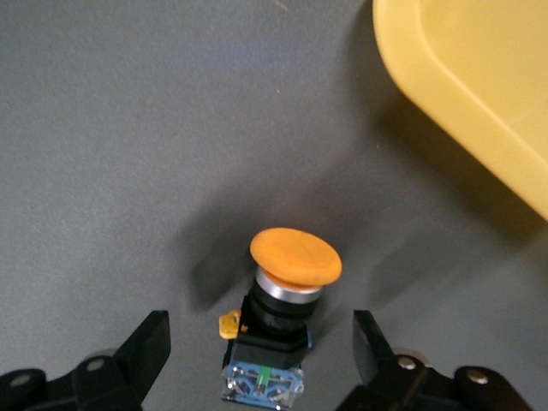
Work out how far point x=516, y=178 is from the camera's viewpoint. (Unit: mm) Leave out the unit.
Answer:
117
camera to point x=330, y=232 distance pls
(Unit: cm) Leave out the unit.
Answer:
15.6
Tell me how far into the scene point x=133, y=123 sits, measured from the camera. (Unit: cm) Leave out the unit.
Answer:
13.9
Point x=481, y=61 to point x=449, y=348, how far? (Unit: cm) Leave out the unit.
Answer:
14.3
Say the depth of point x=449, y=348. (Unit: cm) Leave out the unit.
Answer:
17.8
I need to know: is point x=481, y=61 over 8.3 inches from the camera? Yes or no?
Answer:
no
